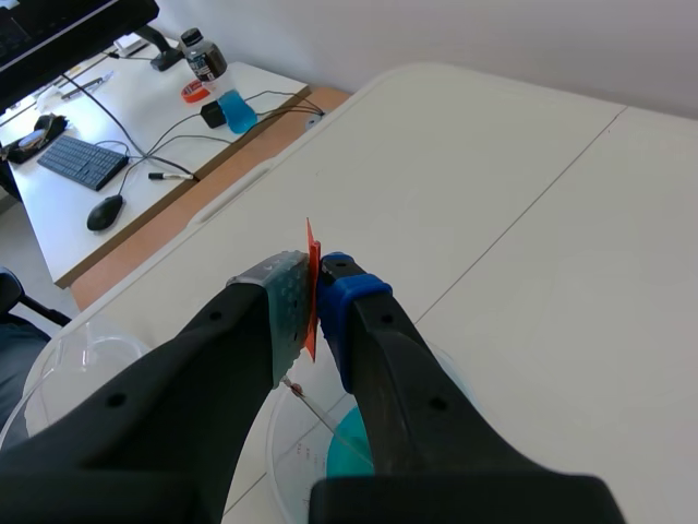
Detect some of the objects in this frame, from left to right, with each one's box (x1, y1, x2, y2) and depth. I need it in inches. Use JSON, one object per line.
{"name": "clear plastic bowl", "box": [0, 317, 148, 451], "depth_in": 14.9}
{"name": "black keyboard", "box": [38, 136, 129, 191], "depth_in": 42.5}
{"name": "black computer mouse", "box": [87, 194, 124, 231], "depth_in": 35.6}
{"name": "plastic bottle", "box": [181, 28, 228, 90], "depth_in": 32.9}
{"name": "black power adapter", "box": [200, 102, 226, 129], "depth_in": 38.8}
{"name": "clear plastic bowl", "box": [266, 338, 474, 524], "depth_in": 10.8}
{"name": "teal round object", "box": [326, 407, 374, 478], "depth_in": 8.6}

